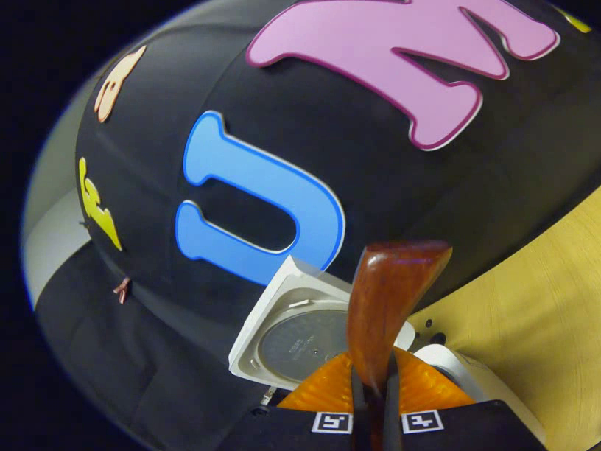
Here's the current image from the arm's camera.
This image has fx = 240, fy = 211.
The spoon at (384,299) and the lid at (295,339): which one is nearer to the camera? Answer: spoon
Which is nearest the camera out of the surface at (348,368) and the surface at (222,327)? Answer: surface at (348,368)
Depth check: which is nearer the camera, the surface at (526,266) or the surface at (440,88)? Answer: surface at (440,88)
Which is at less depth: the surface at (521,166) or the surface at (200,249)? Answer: surface at (521,166)
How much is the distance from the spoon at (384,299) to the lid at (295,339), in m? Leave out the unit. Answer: 0.238
